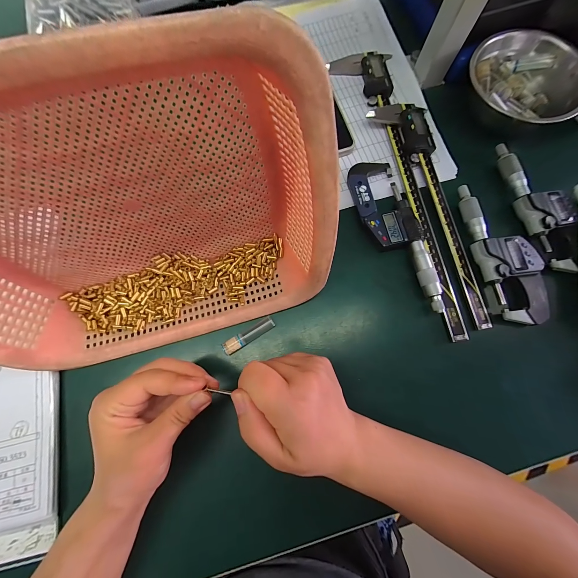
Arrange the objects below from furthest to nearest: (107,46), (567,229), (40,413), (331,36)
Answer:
(331,36) > (567,229) > (40,413) > (107,46)

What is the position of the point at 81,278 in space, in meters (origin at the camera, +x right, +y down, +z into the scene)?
(-0.200, -0.011, 0.247)

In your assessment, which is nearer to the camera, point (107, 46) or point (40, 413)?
point (107, 46)

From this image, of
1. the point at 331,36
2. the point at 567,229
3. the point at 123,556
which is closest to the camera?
the point at 123,556

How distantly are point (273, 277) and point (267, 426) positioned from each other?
14.7cm

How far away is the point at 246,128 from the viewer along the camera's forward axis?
0.587ft

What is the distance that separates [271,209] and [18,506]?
34.1 cm

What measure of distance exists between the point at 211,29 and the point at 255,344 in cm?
22.8

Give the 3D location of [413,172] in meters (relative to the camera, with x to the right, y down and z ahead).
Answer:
(0.147, -0.138, 0.303)

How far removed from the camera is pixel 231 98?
16.3 cm

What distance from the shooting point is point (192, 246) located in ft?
0.848

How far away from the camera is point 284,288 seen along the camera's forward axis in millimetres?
263

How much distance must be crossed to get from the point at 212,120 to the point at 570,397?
39.8 centimetres

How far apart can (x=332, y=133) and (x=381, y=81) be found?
0.287 meters

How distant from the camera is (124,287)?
0.256 meters

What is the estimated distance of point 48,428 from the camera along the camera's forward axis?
238mm

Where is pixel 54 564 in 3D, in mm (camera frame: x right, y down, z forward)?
(-152, 179, 167)

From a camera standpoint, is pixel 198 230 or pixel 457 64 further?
pixel 457 64

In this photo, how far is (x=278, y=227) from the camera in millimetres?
261

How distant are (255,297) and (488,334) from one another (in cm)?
23.8

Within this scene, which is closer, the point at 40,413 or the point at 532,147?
the point at 40,413

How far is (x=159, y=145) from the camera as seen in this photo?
175mm

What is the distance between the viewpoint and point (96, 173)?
184 millimetres
